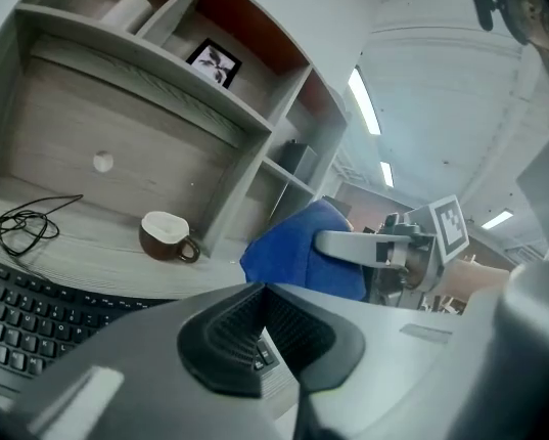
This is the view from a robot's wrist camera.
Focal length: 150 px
**Estimate depth: the cloth seen at (290, 251). I need it in cm.**
16.0

**Measure pixel (360, 184) to the cloth seen at (290, 251), straight line. I need it in cm.**
572.2

**How far does the camera sit from pixel (293, 209), in cm?**
55.4

